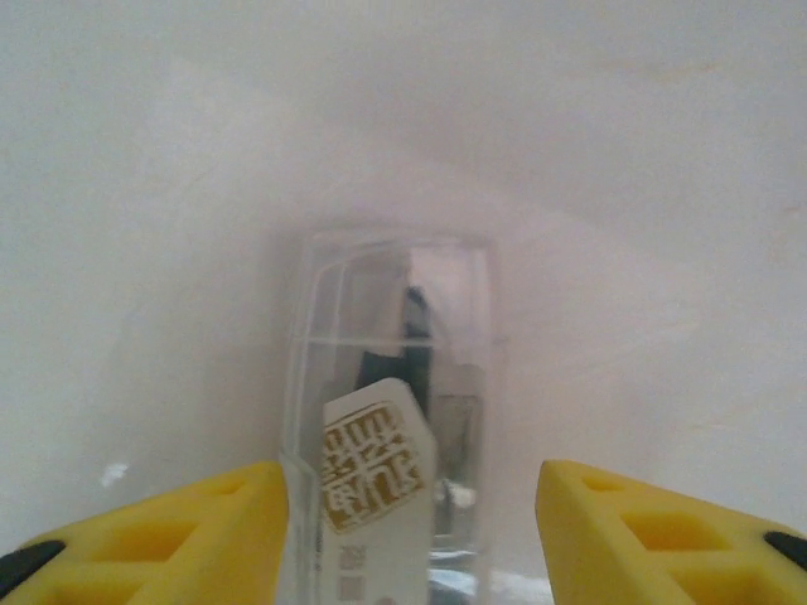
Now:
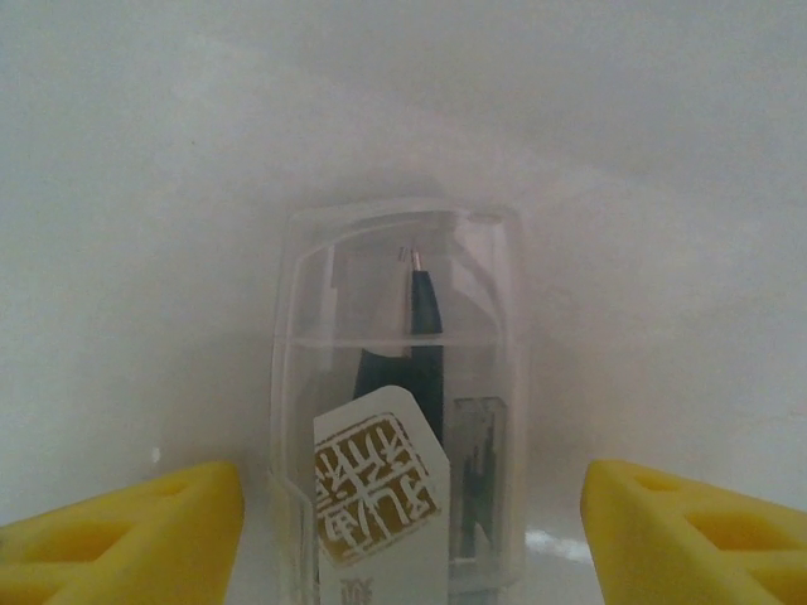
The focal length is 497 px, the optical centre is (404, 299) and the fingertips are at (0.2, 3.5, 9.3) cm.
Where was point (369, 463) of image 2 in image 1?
[369, 443]
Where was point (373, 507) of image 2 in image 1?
[371, 481]
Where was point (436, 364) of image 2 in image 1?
[426, 364]
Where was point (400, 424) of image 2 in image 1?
[396, 410]
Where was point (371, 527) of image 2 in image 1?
[368, 499]
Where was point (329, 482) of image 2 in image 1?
[335, 458]
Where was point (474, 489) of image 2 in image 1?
[453, 474]
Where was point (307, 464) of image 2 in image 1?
[316, 444]
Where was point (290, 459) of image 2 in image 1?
[302, 439]
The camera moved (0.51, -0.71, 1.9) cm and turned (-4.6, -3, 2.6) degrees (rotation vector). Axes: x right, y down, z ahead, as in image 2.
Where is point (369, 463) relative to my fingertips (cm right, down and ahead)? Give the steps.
Same point in image 1: (369, 443)
Lens distortion: small
Corrected for the turn = (369, 443) rotated by (4.6, 3, -2.6) degrees = (401, 401)
Parallax in y = 401 − 463 = -62 px
Pixels from centre = 401 − 299 = 102 px
Depth = (focal length × move down − pixels from centre × move ahead) ÷ parallax = (497 × (-0.71) − 102 × 1.9) ÷ (-62) = (-352.87 − 193.8) ÷ (-62) = -546.67 ÷ (-62) = 8.8 cm
Right of the camera = (x − centre x) × depth ÷ focal length = (369 − 404) × 8.8 ÷ 497 = -0.6 cm
Down from the camera = (y − centre y) × depth ÷ focal length = (463 − 299) × 8.8 ÷ 497 = 2.9 cm
From the fingertips = (right, down, depth) − fingertips = (-0.6, 2.9, 8.8) − (0.2, 3.5, 9.3) = (-0.8, -0.6, -0.5) cm
Between the fingers? yes
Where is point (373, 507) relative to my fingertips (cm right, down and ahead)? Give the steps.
Same point in image 1: (371, 481)
Lens distortion: small
Corrected for the turn = (371, 481) rotated by (4.6, 3, -2.6) degrees = (405, 437)
Parallax in y = 437 − 507 = -70 px
Pixels from centre = 437 − 299 = 138 px
Depth = (focal length × move down − pixels from centre × move ahead) ÷ parallax = (497 × (-0.71) − 138 × 1.9) ÷ (-70) = (-352.87 − 262.2) ÷ (-70) = -615.07 ÷ (-70) = 8.8 cm
Right of the camera = (x − centre x) × depth ÷ focal length = (373 − 404) × 8.8 ÷ 497 = -0.5 cm
Down from the camera = (y − centre y) × depth ÷ focal length = (507 − 299) × 8.8 ÷ 497 = 3.7 cm
From the fingertips = (right, down, depth) − fingertips = (-0.5, 3.7, 8.8) − (0.2, 3.5, 9.3) = (-0.7, 0.2, -0.5) cm
Between the fingers? yes
